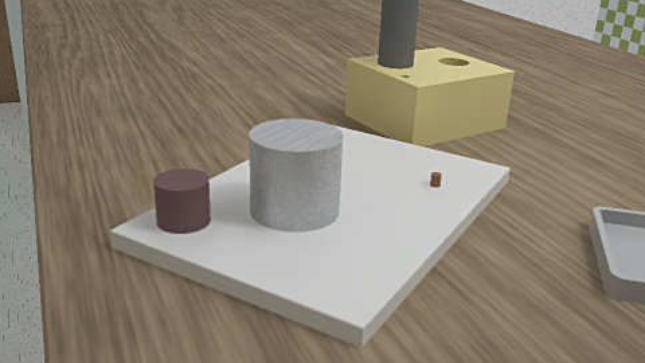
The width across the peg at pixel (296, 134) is 0.047 m.
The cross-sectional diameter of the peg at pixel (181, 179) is 0.027 m.
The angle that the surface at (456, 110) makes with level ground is 90 deg.
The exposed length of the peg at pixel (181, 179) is 0.023 m.
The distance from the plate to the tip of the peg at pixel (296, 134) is 0.043 m.
